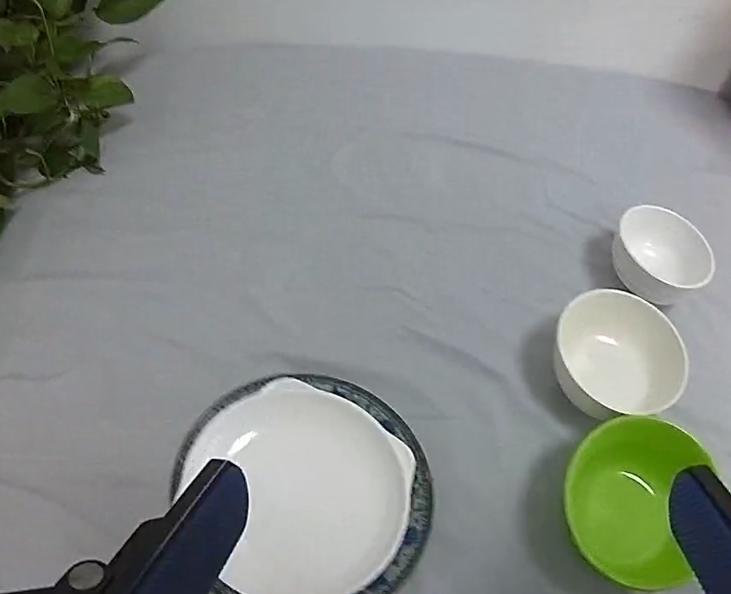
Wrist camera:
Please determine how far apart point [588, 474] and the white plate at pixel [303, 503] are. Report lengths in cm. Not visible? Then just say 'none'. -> 19.9 cm
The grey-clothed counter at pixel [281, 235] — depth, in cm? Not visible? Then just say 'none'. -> 47.2 cm
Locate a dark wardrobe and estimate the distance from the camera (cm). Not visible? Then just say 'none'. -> none
